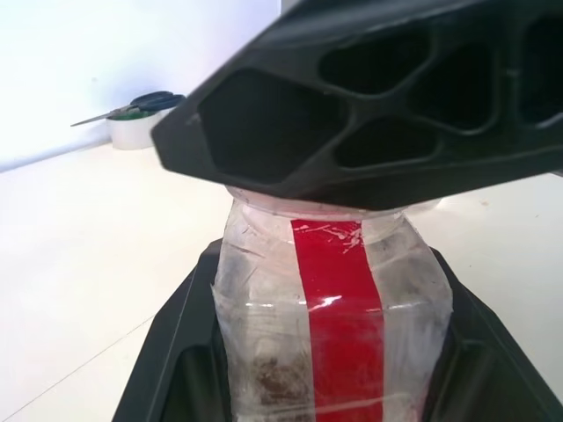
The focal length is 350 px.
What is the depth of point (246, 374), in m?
0.062
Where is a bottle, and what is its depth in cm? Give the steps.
Location: (330, 334)
Endpoints: (215, 302), (444, 334)
Apparent size = √((444 − 215)² + (334 − 302)²) = 231 px
Real size ≈ 4.1 cm
Depth = focal length × real size ÷ apparent size = 350 × 4.1 ÷ 231 = 6.2 cm
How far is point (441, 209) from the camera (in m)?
0.350
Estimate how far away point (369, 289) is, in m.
0.058
